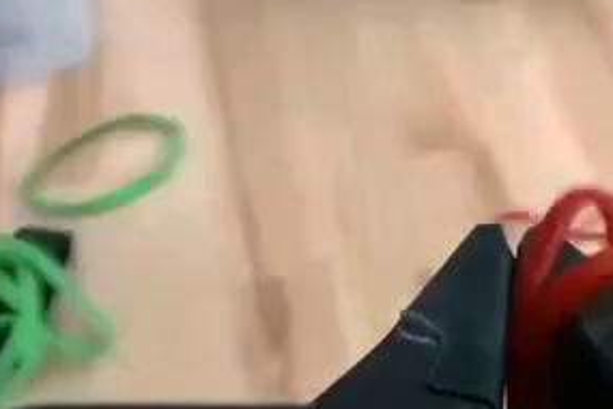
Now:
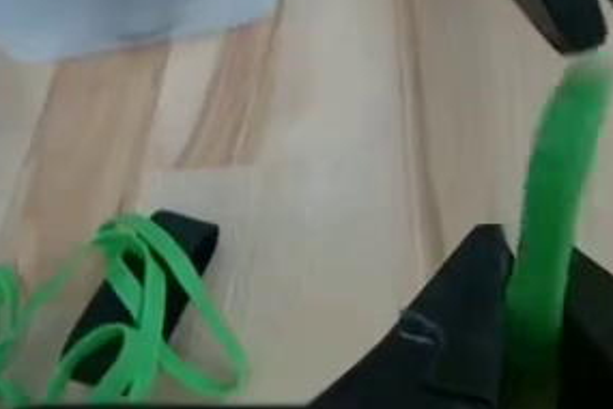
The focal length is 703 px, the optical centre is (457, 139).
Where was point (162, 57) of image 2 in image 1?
out of view
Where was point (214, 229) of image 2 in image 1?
[68, 235]
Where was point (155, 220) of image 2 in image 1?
[19, 235]
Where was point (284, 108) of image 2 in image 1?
[114, 133]
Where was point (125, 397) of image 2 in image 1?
[18, 371]
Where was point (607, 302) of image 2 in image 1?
on the gripper
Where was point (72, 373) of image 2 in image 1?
out of view
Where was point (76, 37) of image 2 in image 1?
out of view
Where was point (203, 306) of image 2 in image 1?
[70, 294]
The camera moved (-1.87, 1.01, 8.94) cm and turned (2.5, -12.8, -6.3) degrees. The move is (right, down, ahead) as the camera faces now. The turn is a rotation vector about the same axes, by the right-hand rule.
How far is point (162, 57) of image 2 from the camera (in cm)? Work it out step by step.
Match in image 1: out of view, so can't triangulate
Estimated depth ≈ 27.9 cm
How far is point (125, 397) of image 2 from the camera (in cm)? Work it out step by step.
Match in image 1: (18, 371)
Lens distortion: small
With the camera's turn undone = (18, 371) rotated by (-2.5, 12.8, 6.3) degrees = (187, 342)
Shift in x = 187 - 125 = 62 px
Pixels from centre = 187 - 457 = -270 px
Depth = (focal length × move right - pixels from centre × move ahead) / shift = (703 × (-1.87) - (-270) × 8.94) / 62 = (-1314.61 - (-2413.8)) / 62 = 1099.19 / 62 = 17.7 cm
